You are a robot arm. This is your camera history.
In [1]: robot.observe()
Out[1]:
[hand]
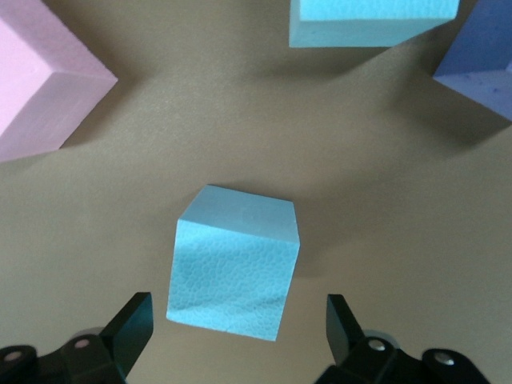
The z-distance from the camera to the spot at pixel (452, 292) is 220 millimetres.
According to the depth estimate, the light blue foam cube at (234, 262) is 151 millimetres from the camera.
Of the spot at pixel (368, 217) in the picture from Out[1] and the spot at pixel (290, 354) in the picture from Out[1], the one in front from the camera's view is the spot at pixel (368, 217) in the picture from Out[1].
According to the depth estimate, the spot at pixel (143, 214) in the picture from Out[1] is 212 millimetres from the camera.
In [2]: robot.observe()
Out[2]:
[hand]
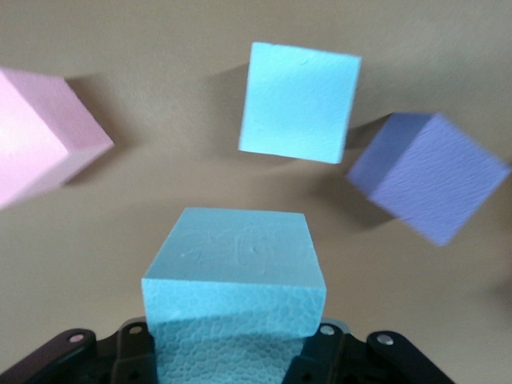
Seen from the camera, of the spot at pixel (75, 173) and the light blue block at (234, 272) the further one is the spot at pixel (75, 173).
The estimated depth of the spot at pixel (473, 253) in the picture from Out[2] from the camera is 263 millimetres.
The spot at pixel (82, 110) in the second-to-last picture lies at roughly 180 millimetres from the camera.
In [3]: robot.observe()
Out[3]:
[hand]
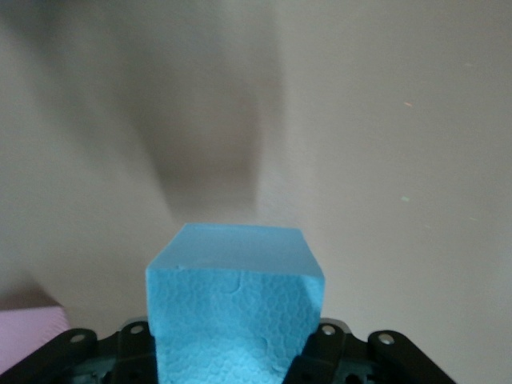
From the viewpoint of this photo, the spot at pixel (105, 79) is 180 millimetres away.
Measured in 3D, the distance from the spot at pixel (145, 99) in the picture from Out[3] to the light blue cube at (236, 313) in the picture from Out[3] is 142 millimetres.
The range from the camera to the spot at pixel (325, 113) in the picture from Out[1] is 188 millimetres.
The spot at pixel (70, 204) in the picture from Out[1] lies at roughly 211 millimetres from the camera.
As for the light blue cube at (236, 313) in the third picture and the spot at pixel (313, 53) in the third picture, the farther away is the spot at pixel (313, 53) in the third picture.
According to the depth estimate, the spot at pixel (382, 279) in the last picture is 273 millimetres from the camera.
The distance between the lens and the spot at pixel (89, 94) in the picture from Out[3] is 182 millimetres.
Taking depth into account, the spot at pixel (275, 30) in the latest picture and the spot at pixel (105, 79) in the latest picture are 103 millimetres apart.
